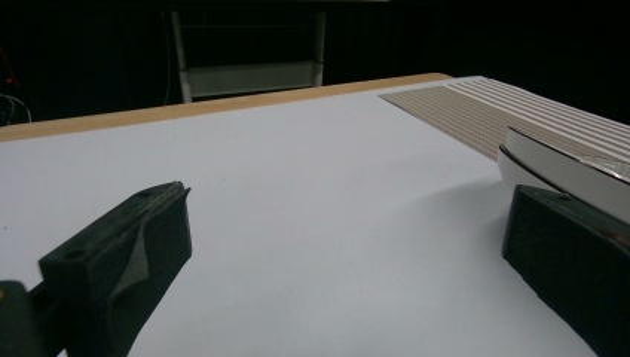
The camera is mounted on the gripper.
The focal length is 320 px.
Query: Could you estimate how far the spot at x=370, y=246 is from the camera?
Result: 24.3cm.
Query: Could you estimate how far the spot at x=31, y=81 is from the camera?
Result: 138.4cm.
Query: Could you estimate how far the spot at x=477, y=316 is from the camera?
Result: 19.8cm.
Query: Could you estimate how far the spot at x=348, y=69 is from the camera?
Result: 204.7cm.
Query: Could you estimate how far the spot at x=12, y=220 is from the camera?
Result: 23.9cm.
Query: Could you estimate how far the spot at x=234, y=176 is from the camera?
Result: 30.9cm.
